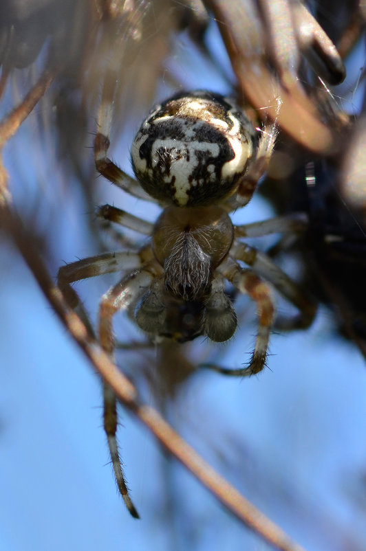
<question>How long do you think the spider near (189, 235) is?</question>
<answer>0.8 in</answer>
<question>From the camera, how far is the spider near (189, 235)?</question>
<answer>1.5 in</answer>
